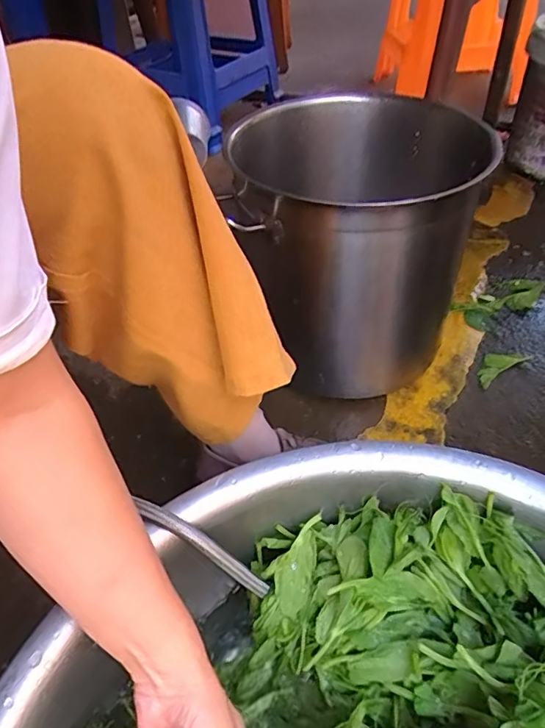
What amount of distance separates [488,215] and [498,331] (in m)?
0.359

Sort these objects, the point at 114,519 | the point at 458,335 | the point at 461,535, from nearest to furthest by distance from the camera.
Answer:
1. the point at 114,519
2. the point at 461,535
3. the point at 458,335

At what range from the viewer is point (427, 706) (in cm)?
36.9

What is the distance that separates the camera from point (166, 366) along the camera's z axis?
1.372 ft

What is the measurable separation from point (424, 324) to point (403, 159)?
0.739 feet

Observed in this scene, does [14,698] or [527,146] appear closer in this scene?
[14,698]

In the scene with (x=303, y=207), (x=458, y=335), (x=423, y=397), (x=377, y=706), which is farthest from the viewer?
(x=458, y=335)

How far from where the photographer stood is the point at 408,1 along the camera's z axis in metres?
1.440

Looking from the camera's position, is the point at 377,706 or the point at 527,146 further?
the point at 527,146

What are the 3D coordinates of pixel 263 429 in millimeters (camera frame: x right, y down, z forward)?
(-10, 71, 552)

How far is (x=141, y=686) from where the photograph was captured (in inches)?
12.96

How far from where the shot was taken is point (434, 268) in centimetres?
64.9

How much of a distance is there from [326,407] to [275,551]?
0.896 ft

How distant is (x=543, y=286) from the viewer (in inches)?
33.60

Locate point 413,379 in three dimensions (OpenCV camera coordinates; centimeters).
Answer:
(20.0, 2.2, 72.4)

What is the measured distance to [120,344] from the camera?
402 millimetres

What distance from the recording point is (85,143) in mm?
315

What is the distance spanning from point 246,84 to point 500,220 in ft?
2.762

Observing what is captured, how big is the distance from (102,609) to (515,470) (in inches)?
13.33

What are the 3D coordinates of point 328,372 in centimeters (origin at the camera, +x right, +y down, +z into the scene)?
(7.3, 1.1, 66.2)

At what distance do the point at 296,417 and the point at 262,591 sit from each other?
316 mm

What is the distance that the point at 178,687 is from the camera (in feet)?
1.063
